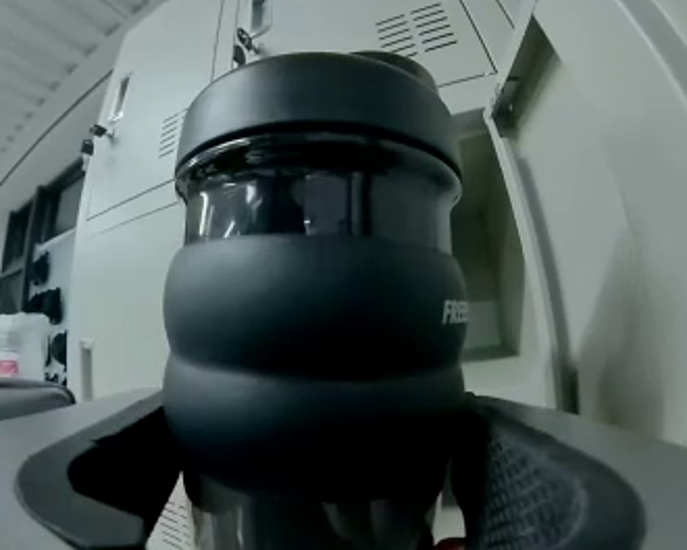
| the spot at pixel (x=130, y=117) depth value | 0.39 m |
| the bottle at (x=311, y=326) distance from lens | 0.07 m |
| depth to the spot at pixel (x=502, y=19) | 0.21 m |
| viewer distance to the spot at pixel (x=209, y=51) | 0.34 m |
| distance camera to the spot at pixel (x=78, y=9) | 1.04 m |
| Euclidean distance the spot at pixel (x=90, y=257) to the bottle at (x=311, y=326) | 0.47 m |
